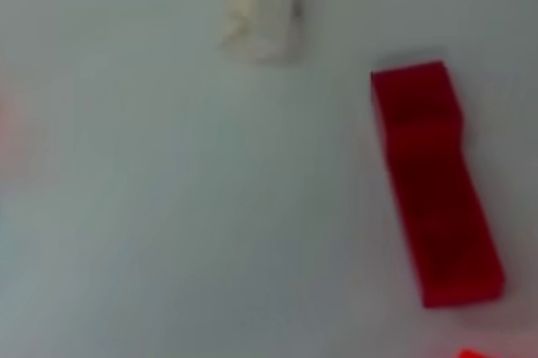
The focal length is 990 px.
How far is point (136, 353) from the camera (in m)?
0.208
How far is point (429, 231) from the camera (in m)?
0.199
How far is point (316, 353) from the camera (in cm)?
20.4
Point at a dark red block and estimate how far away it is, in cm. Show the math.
Position in the image: (437, 182)
Edge pixels: (404, 65), (466, 304)
Span in pixels = sqrt((466 - 404)**2 + (304 - 65)**2) = 247 px
Real span ~ 5.1 cm
Distance from the camera = focal length * real span / span in pixels = 990 * 5.1 / 247 = 20.4 cm
